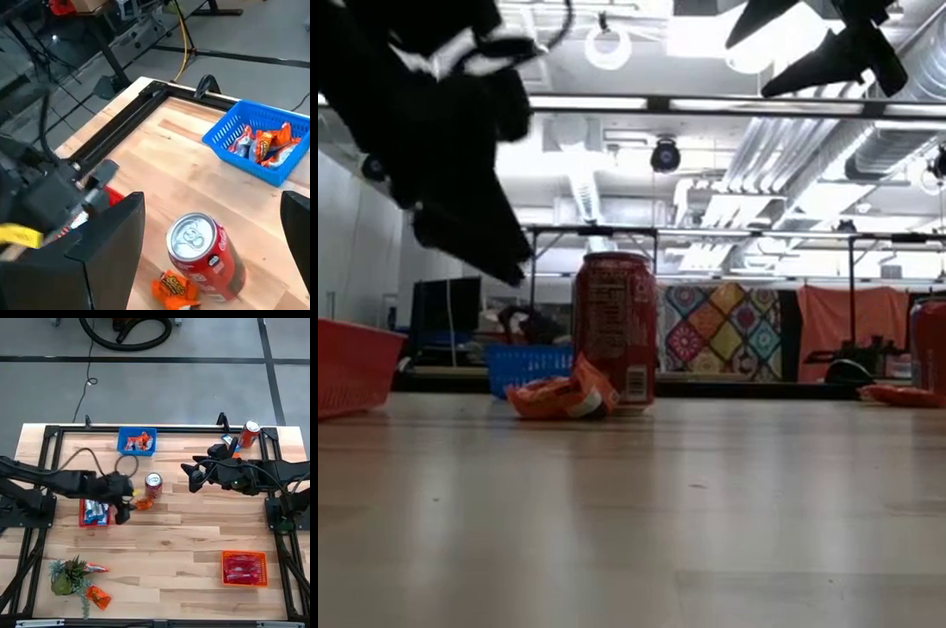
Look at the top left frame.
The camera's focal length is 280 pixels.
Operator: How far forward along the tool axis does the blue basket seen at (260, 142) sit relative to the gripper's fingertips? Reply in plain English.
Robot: The blue basket seen at (260, 142): 0.328 meters.
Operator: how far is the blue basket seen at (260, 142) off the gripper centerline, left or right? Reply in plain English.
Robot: 0.099 meters to the right, more or less.
